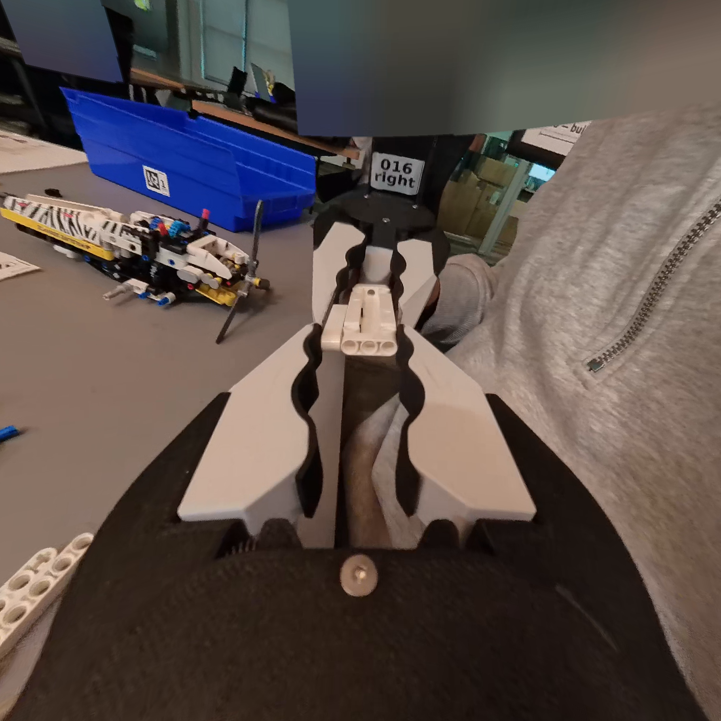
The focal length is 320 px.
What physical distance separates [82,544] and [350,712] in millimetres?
152

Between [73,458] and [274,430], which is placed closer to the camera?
[274,430]

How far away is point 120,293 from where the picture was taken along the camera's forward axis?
26.4cm

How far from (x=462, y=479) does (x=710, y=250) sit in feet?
0.515

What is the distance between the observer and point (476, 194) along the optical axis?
13.725ft

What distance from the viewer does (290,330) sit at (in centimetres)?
30.2

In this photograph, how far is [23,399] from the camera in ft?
0.594

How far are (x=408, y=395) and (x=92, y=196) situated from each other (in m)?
0.541

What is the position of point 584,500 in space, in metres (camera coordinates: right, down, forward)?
(0.046, 0.029, 0.065)

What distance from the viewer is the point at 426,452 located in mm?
75

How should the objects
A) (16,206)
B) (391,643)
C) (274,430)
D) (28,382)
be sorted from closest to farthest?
(391,643) < (274,430) < (28,382) < (16,206)

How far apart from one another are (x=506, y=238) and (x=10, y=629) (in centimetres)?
478.5

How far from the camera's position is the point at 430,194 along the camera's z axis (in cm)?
199.3

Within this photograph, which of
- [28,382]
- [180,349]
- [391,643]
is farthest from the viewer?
[180,349]

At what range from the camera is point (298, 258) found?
1.455 feet

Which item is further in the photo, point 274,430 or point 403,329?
point 403,329

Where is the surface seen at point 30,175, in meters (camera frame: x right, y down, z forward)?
(-0.440, -0.248, 0.430)

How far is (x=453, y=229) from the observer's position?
4286 mm

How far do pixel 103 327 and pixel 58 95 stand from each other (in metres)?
2.516

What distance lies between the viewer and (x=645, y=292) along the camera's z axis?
15.4 cm

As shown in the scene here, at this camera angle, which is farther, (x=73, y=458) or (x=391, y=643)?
(x=73, y=458)

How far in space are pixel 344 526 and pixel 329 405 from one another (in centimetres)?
8.3

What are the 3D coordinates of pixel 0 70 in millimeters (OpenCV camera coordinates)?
(-1837, -1483, 1644)
